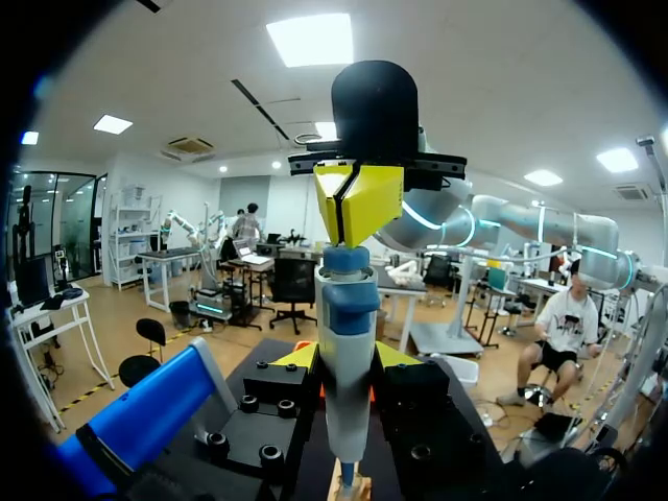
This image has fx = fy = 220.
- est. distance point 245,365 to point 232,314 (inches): 81.1
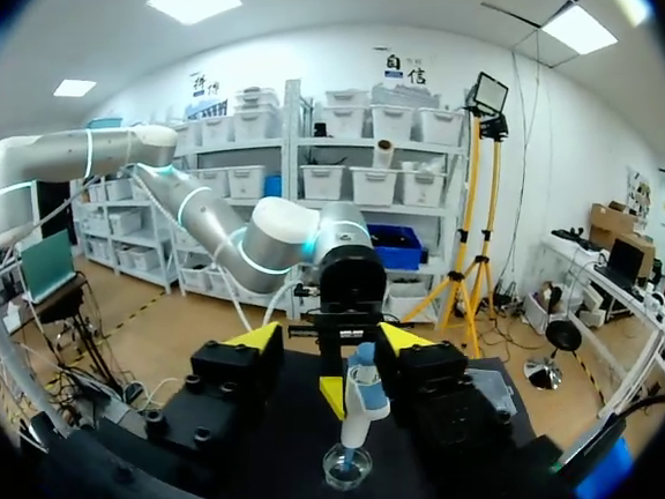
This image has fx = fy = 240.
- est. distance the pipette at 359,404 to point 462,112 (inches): 66.2
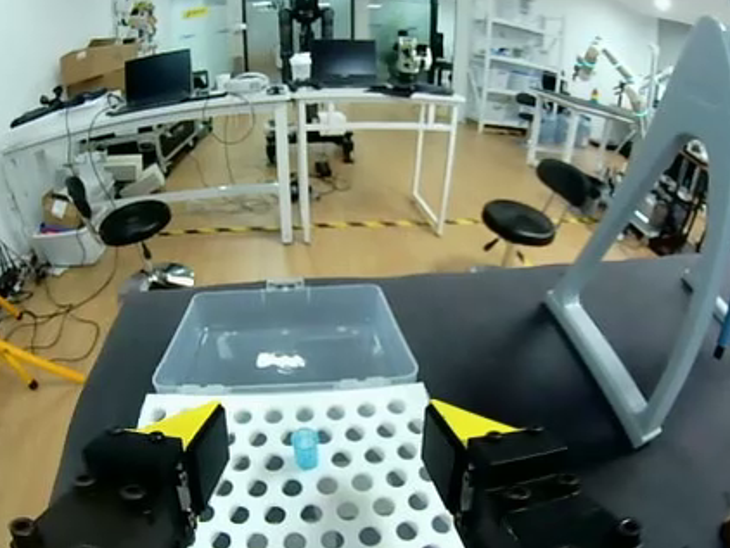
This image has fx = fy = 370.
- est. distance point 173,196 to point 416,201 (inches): 57.1
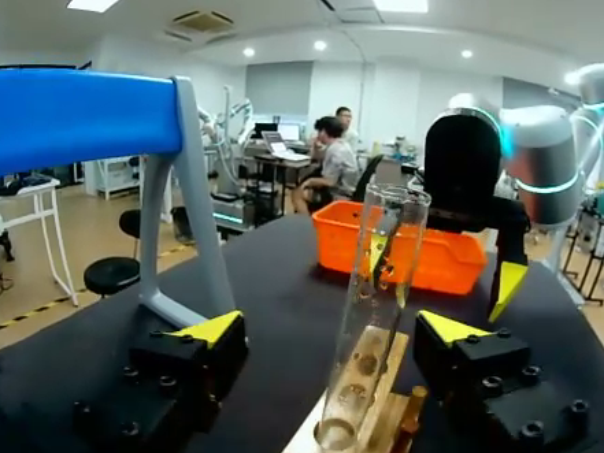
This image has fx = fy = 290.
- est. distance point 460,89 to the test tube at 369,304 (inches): 216.4
